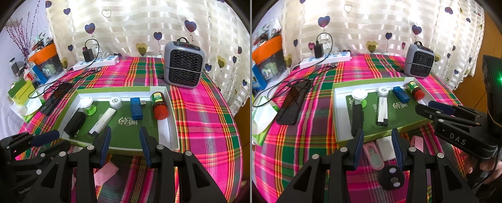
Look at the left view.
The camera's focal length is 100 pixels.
Operator: Range to the white power strip located at column 96, row 61? Use m. Tell me briefly.
Robot: 0.426 metres from the camera.
Operator: Using depth, how far is the silver lighter located at column 102, row 122 from the red cap located at column 160, row 113? Use m. Tell me briefly.
Robot: Close to 0.116 metres.
Operator: Jaw opening for the blue USB stick located at column 136, row 108? Use m. Tell me briefly.
Robot: Looks like 0.022 metres.
Operator: Not the length, the width: how wide is the small white round cap located at column 115, row 102? Use m. Tell me briefly.
Robot: 0.027 metres or so.
